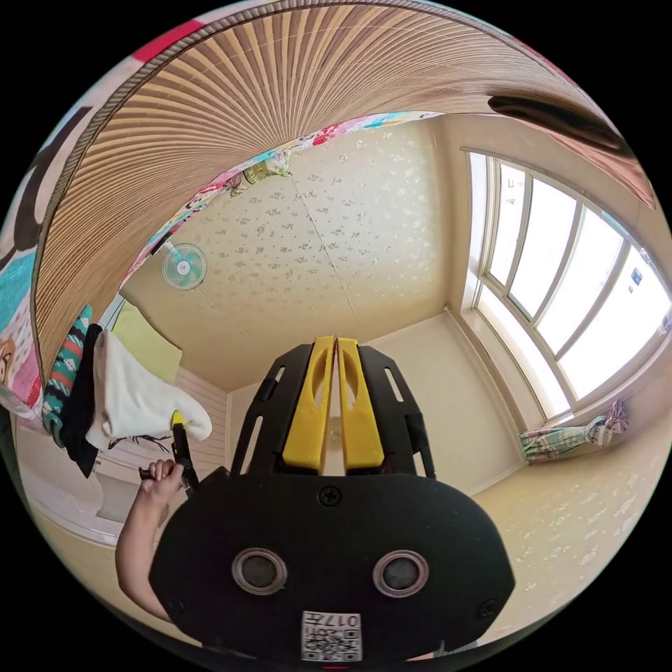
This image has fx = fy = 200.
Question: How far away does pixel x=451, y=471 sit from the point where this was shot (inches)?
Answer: About 62.5 inches.

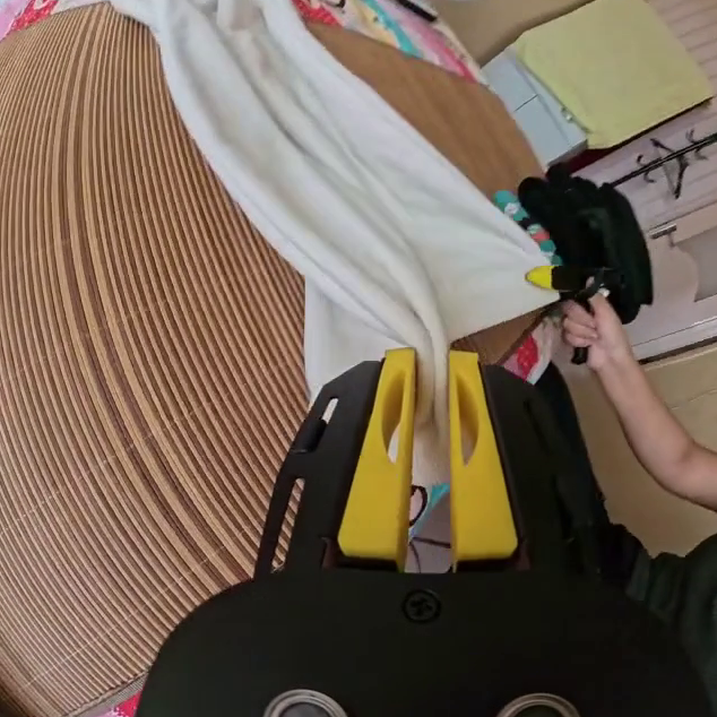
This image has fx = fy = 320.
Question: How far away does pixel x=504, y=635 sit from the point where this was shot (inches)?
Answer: About 1.5 inches.

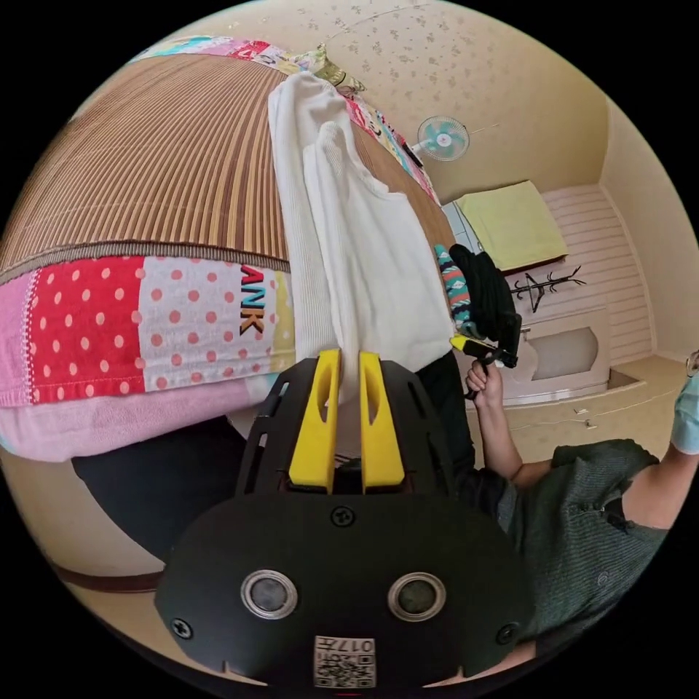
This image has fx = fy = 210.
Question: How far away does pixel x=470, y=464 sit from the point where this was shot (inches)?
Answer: About 17.8 inches.

